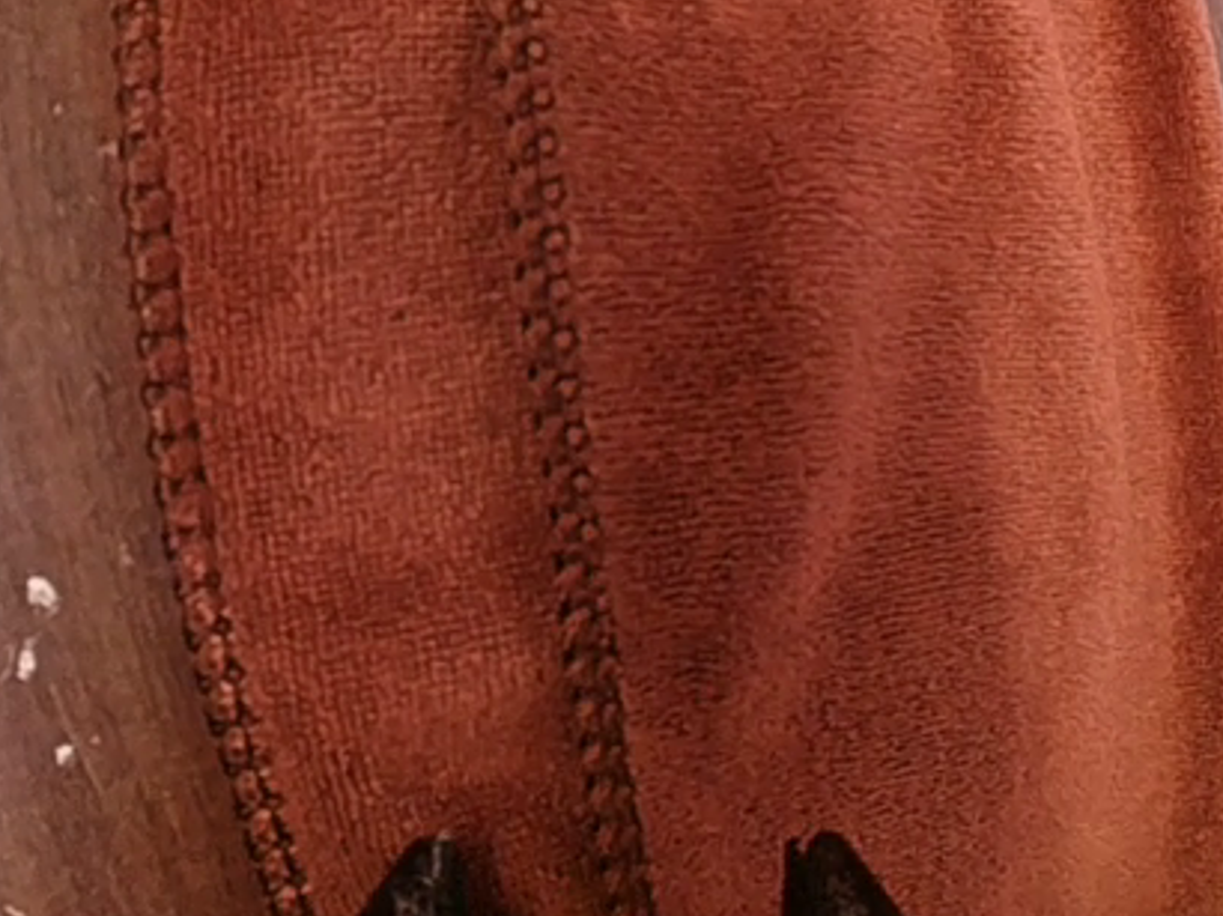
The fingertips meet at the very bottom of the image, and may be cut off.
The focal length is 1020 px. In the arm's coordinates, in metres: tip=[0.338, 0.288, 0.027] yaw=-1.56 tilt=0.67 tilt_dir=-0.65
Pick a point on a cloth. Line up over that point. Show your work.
Cloth: pixel (696, 302)
Going straight down, the gripper lands at: (588, 847)
Offset right in the image ~ 0.013 m
Offset up in the image ~ 0.060 m
Image right, in the arm's axes = (cos(yaw), sin(yaw)) = (cos(-1.56), sin(-1.56)) = (0.011, -1.000)
Image up, in the arm's axes = (-sin(yaw), cos(yaw)) = (1.000, 0.011)
Move = offset right * image right + offset up * image up = 0.013 * (0.011, -1.000) + 0.060 * (1.000, 0.011) = (0.060, -0.012) m
New position = tip + move = (0.338, 0.288) + (0.060, -0.012) = (0.398, 0.276) m
Distance to move = sqrt(0.060**2 + (-0.012)**2) = 0.061 m
Lined up to begin with (within 0.02 m)? 0.061 >= 0.02, so no
